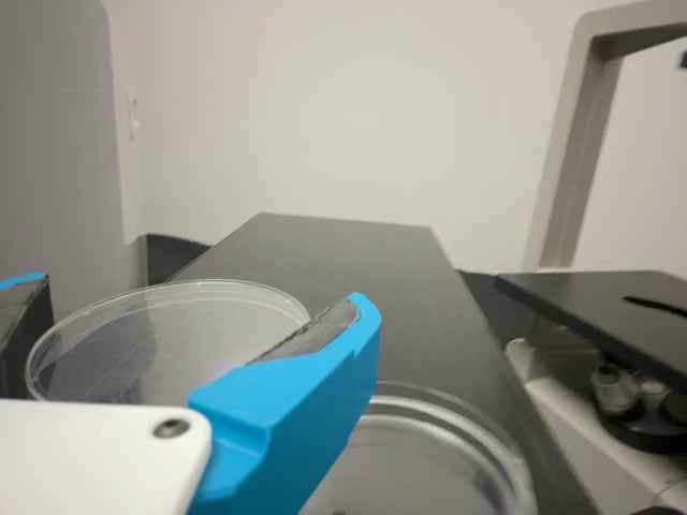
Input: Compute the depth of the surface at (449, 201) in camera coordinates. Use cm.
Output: Approximately 104.1 cm.
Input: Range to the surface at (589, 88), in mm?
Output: Approximately 393 mm.
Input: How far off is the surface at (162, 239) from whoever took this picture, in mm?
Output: Approximately 1139 mm.
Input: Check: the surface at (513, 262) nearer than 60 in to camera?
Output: Yes.
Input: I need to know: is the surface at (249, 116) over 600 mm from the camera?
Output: Yes.
